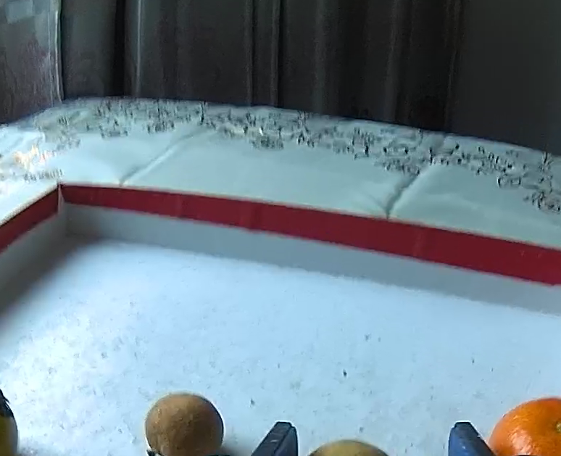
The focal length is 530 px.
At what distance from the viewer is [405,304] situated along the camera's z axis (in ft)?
0.830

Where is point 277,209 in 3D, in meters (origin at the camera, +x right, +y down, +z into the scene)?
(-0.001, -0.009, 0.282)

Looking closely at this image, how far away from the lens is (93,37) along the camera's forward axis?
2.253 feet

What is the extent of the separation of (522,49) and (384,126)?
0.702 m

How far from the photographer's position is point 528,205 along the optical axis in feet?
1.197

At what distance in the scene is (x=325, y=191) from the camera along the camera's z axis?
0.377m

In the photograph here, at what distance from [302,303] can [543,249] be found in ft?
0.392

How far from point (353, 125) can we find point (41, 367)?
387mm

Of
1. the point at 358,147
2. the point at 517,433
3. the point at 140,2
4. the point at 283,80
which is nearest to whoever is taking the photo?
the point at 517,433

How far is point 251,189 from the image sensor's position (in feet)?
1.260

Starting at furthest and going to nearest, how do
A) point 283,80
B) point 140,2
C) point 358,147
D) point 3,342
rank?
point 283,80
point 140,2
point 358,147
point 3,342

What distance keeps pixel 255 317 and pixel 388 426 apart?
8.6 centimetres

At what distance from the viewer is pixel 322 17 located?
88.2cm

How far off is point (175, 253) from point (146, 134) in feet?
0.769

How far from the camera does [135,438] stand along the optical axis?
188 millimetres

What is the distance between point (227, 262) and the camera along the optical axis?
0.290 metres

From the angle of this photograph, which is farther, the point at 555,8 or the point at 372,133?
the point at 555,8

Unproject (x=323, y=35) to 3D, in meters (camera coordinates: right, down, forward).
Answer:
(0.065, -0.334, 0.899)

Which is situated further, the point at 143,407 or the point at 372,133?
the point at 372,133

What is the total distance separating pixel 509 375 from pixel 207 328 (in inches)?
5.35

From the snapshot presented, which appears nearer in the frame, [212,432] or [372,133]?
[212,432]

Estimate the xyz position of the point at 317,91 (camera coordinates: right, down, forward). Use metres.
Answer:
(0.059, -0.241, 0.938)

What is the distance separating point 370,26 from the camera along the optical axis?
3.438 ft
